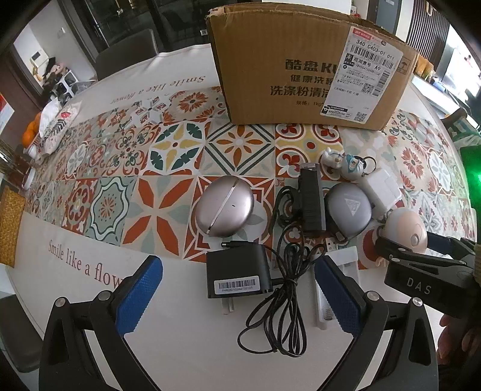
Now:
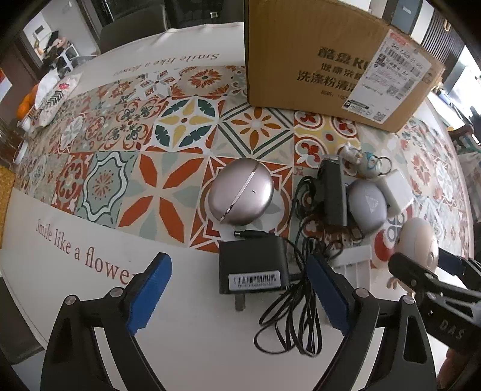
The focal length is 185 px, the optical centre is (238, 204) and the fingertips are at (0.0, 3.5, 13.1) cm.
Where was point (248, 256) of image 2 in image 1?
[230, 263]
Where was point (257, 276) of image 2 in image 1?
[239, 281]
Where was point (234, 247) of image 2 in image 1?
[217, 256]
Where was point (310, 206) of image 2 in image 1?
[291, 214]
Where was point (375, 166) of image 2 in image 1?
[356, 168]
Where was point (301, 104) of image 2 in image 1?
[280, 117]
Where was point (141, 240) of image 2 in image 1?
[142, 255]
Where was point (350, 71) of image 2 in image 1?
[320, 77]
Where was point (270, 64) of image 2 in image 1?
[242, 84]
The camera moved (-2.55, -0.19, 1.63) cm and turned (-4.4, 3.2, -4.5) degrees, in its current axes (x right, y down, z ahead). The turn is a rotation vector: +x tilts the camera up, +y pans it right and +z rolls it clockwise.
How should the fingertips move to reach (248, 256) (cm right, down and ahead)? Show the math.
Match in image 1: (230, 263)
Lens distortion: small
With the camera's turn undone = (230, 263) rotated by (4.4, -3.2, 4.5) degrees = (216, 247)
Parallax in x = 216 - 248 = -32 px
Pixels from centre = 216 - 238 = -22 px
Depth = (focal length * move right - pixels from centre * move ahead) / parallax = (185 * (-2.55) - (-22) * 1.63) / (-32) = (-471.75 - (-35.86)) / (-32) = -435.89 / (-32) = 13.6 cm
Right of the camera = (x - centre x) * depth / focal length = (248 - 238) * 13.6 / 185 = 0.7 cm
Down from the camera = (y - centre y) * depth / focal length = (256 - 204) * 13.6 / 185 = 3.8 cm
Offset = (right, down, depth) - fingertips = (0.7, 3.8, 13.6) - (0.0, 3.5, 13.1) = (0.7, 0.3, 0.5) cm
Would the fingertips close on that exact spot? yes
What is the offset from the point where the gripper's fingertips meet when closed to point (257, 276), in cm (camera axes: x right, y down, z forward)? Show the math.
Match in image 1: (239, 281)
Lens distortion: small
With the camera's turn undone = (239, 281) rotated by (4.4, -3.2, 4.5) degrees = (223, 264)
Parallax in x = 223 - 257 = -34 px
Pixels from centre = 223 - 238 = -15 px
Depth = (focal length * move right - pixels from centre * move ahead) / parallax = (185 * (-2.55) - (-15) * 1.63) / (-34) = (-471.75 - (-24.45)) / (-34) = -447.3 / (-34) = 13.2 cm
Right of the camera: about 1.4 cm
Down from the camera: about 5.4 cm
Offset = (right, down, depth) - fingertips = (1.4, 5.4, 13.2) - (0.0, 3.5, 13.1) = (1.4, 1.9, 0.1) cm
Would the fingertips close on that exact spot? no
